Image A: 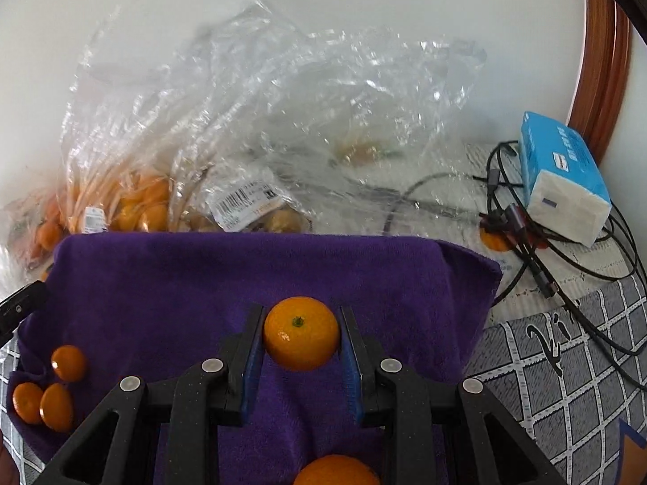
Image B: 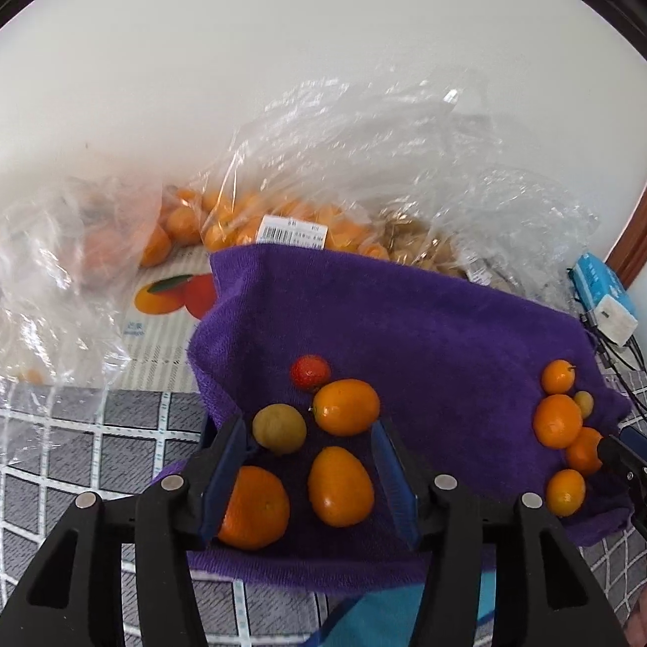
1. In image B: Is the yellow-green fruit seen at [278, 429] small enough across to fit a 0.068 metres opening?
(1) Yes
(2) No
(1)
